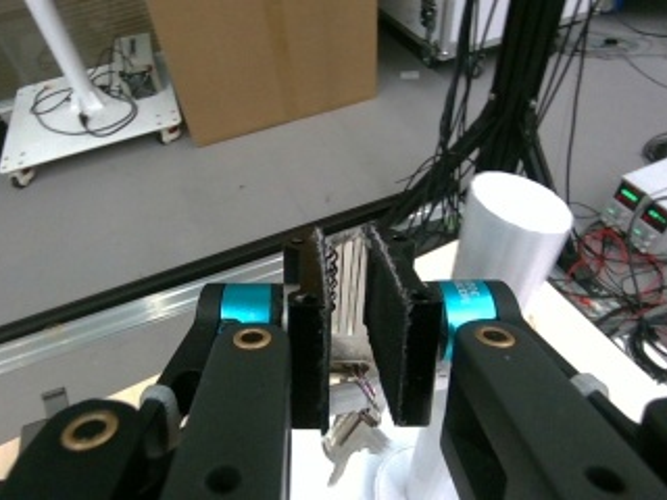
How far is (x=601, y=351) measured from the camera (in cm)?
37.2

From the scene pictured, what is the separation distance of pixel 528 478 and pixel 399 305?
0.120 ft

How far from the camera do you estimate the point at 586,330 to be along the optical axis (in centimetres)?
38.4

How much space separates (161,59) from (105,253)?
3.267 ft

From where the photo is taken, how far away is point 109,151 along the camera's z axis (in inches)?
67.73

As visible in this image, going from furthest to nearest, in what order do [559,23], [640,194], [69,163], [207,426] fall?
[69,163] → [640,194] → [559,23] → [207,426]

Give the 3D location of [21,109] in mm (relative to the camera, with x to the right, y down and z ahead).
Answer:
(-1330, -602, 1823)

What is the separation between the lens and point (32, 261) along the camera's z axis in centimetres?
135.1

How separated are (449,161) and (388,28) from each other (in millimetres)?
1359

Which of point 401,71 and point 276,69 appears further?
point 401,71

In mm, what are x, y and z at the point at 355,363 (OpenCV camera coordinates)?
(6, 30, 120)

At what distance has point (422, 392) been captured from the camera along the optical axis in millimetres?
84

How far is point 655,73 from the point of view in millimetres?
1803

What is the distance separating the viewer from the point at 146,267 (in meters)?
1.30

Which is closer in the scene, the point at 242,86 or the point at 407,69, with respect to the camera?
the point at 242,86

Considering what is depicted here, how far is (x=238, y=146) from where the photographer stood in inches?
65.85

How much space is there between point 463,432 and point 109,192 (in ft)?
5.58

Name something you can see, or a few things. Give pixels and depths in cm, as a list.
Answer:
- white pole (511, 251): 8.4 cm
